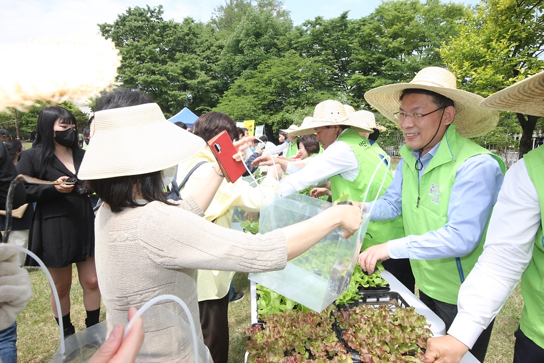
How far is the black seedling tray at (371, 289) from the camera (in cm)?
175.6
